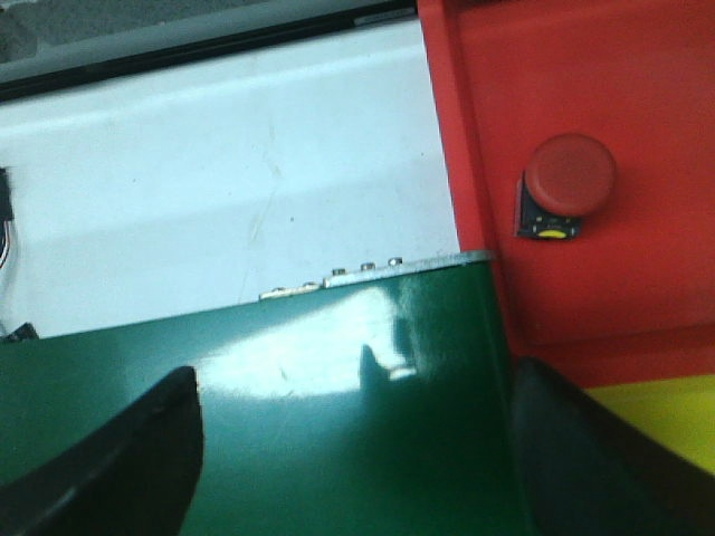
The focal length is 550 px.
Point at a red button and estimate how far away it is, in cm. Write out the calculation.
Position in the image: (572, 166)
Edges: (533, 156), (608, 193)
Size in pixels = √((608 − 533)² + (193 − 156)²) = 84 px
Physical size ≈ 3.6 cm
Distance = focal length × physical size / size in pixels = 550 × 3.6 / 84 = 23.6 cm
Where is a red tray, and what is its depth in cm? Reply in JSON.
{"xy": [611, 304], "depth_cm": 30.1}
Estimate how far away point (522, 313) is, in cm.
30.5
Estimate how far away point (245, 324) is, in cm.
25.9
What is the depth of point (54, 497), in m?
0.07
